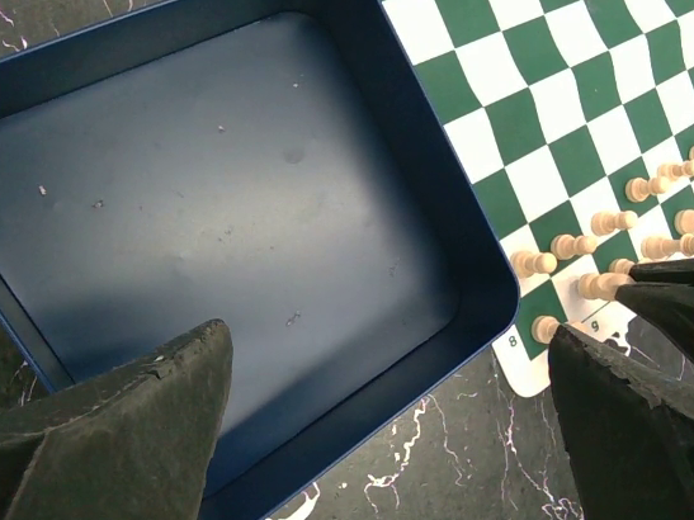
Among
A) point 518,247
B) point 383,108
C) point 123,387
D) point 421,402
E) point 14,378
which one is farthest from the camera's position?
point 518,247

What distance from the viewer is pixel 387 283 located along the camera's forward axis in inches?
11.44

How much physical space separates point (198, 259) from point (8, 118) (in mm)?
93

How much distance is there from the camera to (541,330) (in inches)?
12.55

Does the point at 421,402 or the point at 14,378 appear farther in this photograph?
the point at 421,402

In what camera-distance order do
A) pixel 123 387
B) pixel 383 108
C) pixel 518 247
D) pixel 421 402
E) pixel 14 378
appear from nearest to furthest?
pixel 123 387, pixel 14 378, pixel 383 108, pixel 421 402, pixel 518 247

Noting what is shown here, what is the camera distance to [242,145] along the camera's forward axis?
268 millimetres

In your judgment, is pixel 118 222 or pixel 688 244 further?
pixel 688 244

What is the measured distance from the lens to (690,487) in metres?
0.073

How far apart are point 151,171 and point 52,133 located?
0.133 feet

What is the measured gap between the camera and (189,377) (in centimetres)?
12.0

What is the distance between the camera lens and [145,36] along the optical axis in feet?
0.740

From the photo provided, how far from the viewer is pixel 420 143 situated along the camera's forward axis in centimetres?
26.3

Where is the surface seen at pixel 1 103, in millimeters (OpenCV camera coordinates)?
(-130, -59, 220)

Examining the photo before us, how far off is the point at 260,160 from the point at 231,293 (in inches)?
2.57

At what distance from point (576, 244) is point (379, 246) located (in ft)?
0.399

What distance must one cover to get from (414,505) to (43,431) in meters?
0.255

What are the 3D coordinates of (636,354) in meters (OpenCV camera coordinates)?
(0.196, 0.064, 0.353)

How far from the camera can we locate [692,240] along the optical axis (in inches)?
12.65

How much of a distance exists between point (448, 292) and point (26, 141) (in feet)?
0.689

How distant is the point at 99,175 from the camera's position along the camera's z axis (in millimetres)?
246

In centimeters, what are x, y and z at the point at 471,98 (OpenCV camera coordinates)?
(7.2, -9.3, 31.3)

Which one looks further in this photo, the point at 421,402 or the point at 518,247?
the point at 518,247
